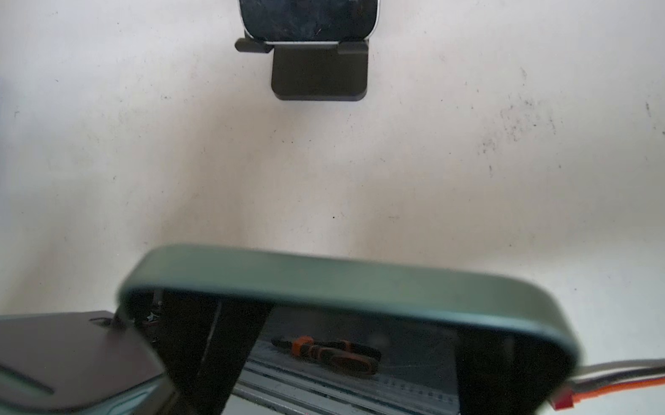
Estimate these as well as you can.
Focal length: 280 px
Say which is nearer to the lens: point (x=570, y=351) or point (x=516, y=126).
A: point (x=516, y=126) B: point (x=570, y=351)

B: point (x=570, y=351)

Say the depth of point (x=230, y=67).
A: 14.6 centimetres B: 22.3 centimetres

B: 22.3 centimetres

Let me know whether point (x=636, y=368) is farther from the camera than 10 centimetres.
A: No B: Yes

B: Yes

What's the range from the camera to point (x=508, y=109)?
A: 12.9 centimetres B: 20.2 centimetres

B: 20.2 centimetres

Give the 3D distance separating point (x=230, y=67) and point (x=183, y=39).
A: 5.1 centimetres B: 8.6 centimetres

A: 5.1 centimetres

